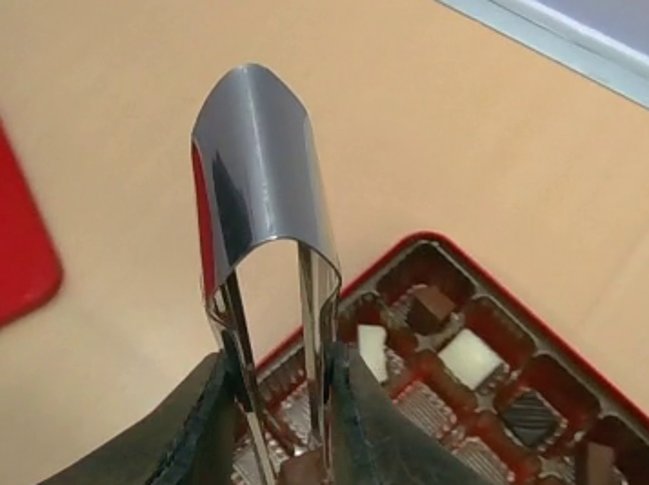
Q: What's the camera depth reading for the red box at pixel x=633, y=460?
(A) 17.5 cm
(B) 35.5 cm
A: B
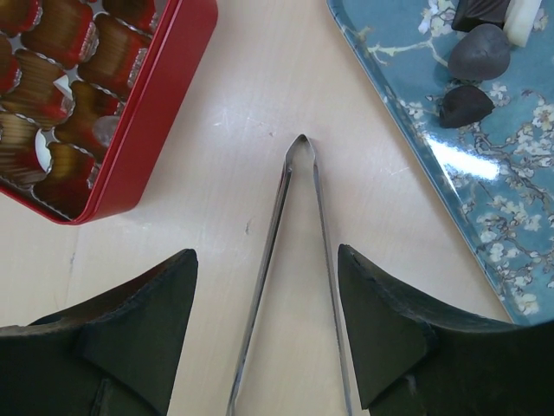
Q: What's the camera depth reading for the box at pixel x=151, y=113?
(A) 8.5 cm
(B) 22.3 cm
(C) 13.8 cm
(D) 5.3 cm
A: B
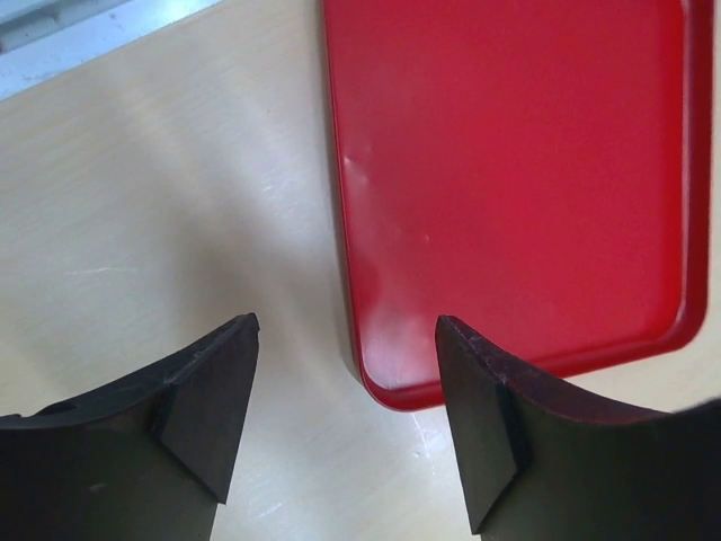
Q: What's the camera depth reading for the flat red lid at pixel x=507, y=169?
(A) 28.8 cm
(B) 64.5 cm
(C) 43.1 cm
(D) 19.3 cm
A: D
